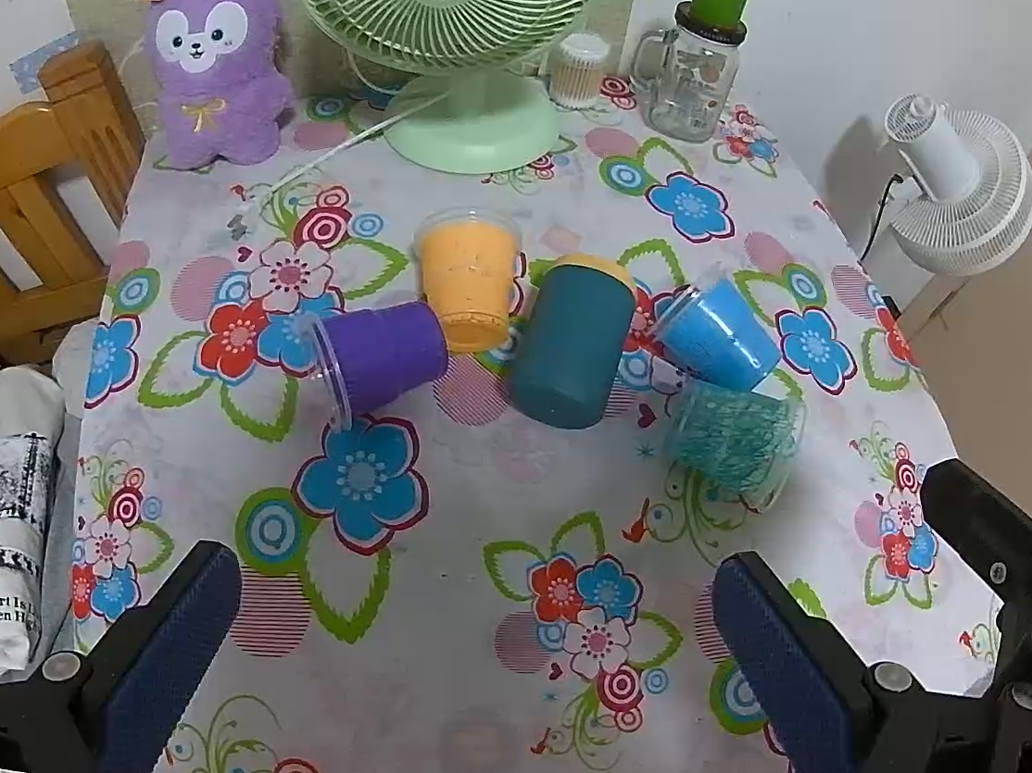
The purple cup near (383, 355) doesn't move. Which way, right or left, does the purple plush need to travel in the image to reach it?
right

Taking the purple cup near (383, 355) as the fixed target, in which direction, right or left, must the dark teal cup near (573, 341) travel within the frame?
left

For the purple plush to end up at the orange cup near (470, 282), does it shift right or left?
right

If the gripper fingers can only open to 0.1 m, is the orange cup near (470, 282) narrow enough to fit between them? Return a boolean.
true

